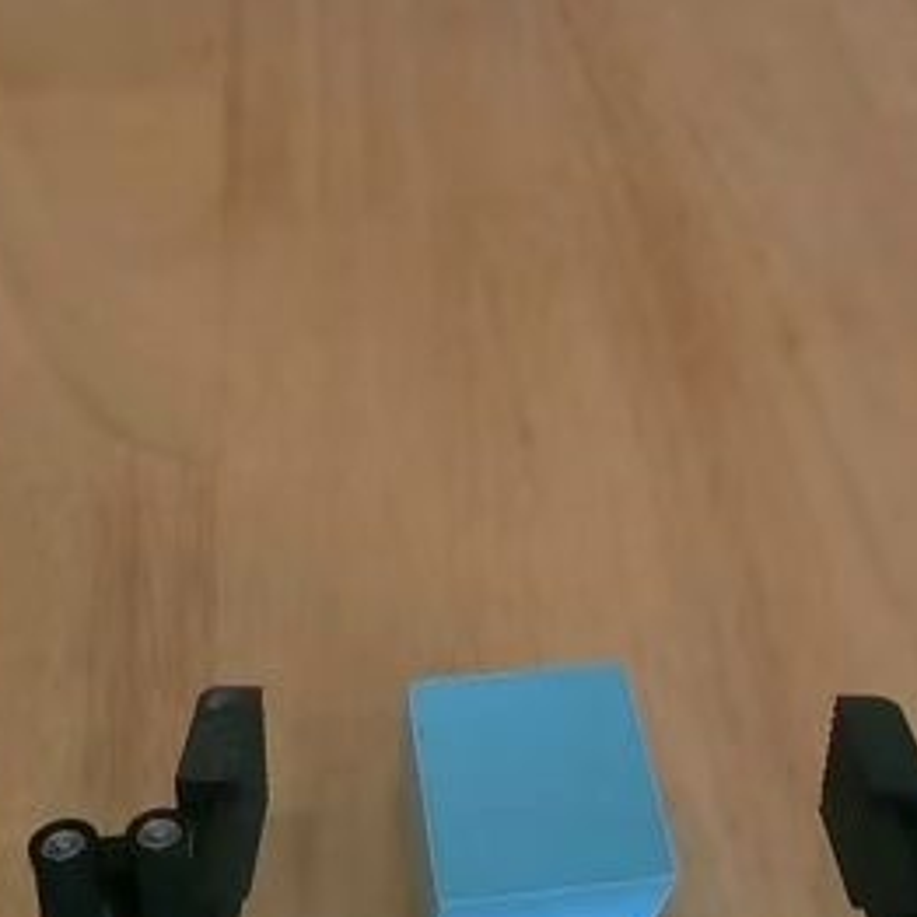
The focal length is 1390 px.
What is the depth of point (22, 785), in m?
0.199
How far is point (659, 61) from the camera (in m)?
0.333
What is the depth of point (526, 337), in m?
0.268
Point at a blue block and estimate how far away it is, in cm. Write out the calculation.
Pixel: (533, 771)
Edge pixels: (426, 832), (663, 812)
Apparent size = √((663 - 426)² + (832 - 812)²) = 238 px
Real size ≈ 3.0 cm
Distance from the camera = focal length × real size / apparent size = 1390 × 3.0 / 238 = 17.5 cm
